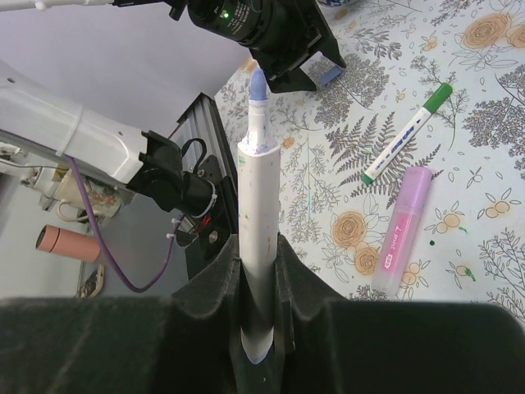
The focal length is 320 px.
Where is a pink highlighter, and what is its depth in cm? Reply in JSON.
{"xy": [396, 248], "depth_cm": 28.0}
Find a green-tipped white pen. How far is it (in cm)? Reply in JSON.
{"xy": [440, 96], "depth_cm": 31.4}
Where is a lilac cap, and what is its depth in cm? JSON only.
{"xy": [418, 176], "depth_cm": 28.7}
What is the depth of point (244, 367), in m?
0.364
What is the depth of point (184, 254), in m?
0.543
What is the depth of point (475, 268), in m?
0.247
